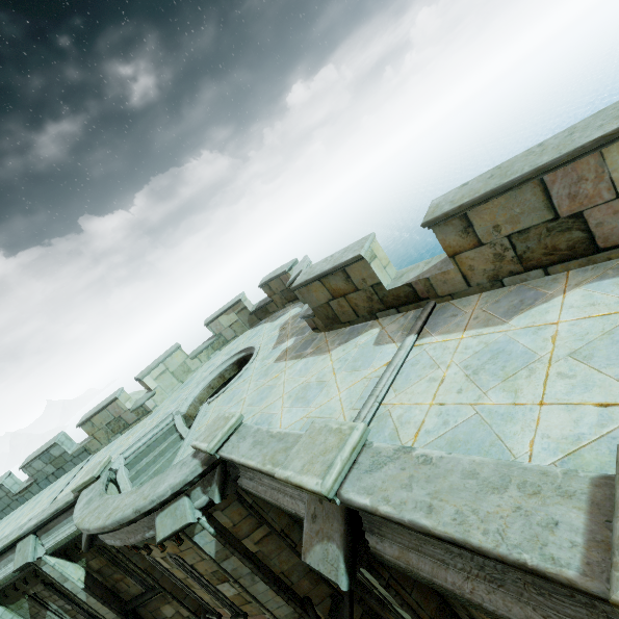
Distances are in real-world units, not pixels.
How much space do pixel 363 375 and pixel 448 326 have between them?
5.06 ft

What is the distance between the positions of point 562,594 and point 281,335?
29.8 ft

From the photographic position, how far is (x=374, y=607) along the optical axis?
759 centimetres

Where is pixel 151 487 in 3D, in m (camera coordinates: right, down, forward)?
(-3.31, 3.73, 6.79)

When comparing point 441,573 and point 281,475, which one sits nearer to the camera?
point 441,573

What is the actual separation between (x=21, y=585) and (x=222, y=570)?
33.3 feet

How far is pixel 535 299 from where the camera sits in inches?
173

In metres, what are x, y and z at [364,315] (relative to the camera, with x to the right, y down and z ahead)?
(1.19, 0.15, 7.25)

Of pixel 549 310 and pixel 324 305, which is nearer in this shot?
pixel 549 310

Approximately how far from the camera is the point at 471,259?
5.12 meters

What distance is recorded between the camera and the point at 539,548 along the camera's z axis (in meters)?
2.06

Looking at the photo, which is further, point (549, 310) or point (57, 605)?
point (57, 605)

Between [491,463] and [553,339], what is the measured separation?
1.74 meters

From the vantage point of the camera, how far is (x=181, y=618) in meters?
11.6

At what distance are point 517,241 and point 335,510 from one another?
4.18 m

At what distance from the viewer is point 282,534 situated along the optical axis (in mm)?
7018

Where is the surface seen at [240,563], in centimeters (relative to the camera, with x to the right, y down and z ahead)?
(-147, 544, 693)

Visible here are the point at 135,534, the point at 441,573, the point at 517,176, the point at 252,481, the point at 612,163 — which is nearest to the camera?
the point at 441,573

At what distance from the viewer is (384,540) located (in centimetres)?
366

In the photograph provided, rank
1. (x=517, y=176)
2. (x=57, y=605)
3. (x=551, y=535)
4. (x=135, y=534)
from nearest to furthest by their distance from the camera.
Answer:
(x=551, y=535), (x=517, y=176), (x=135, y=534), (x=57, y=605)

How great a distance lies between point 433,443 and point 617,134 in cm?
361

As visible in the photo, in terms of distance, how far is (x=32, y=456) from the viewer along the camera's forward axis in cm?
1416

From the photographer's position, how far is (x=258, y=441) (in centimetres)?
550
